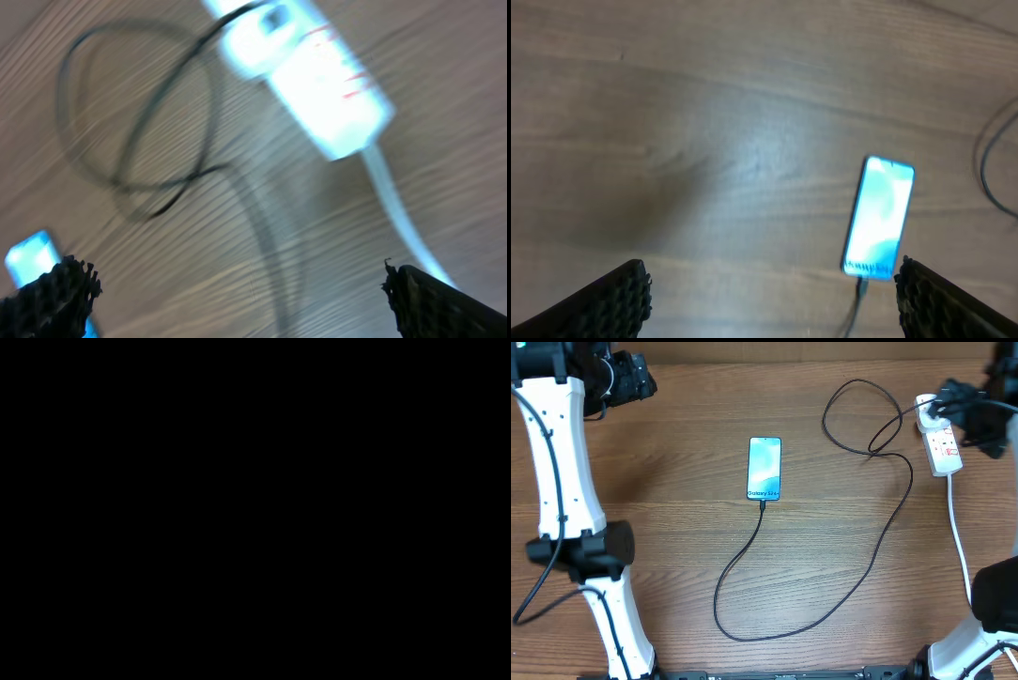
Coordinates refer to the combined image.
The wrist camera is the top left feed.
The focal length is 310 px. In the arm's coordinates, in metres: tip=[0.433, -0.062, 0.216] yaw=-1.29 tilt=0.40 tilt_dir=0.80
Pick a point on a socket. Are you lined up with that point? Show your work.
Socket: at (314, 80)
Spot straight below the gripper: (292, 183)
Error right in the picture ~ 0.019 m
Error up in the picture ~ 0.100 m
Picture right, in the arm's axes = (cos(yaw), sin(yaw)) = (cos(-1.29), sin(-1.29)) = (0.277, -0.961)
Picture up, in the arm's axes = (-sin(yaw), cos(yaw)) = (0.961, 0.277)
Move = error right * picture right + error up * picture up = 0.019 * (0.277, -0.961) + 0.100 * (0.961, 0.277) = (0.101, 0.009) m
New position = tip + move = (0.433, -0.062) + (0.101, 0.009) = (0.534, -0.053) m
Length of the move = sqrt(0.101**2 + 0.009**2) = 0.101 m
Lined up (within 0.02 m)? 0.101 >= 0.02, so no
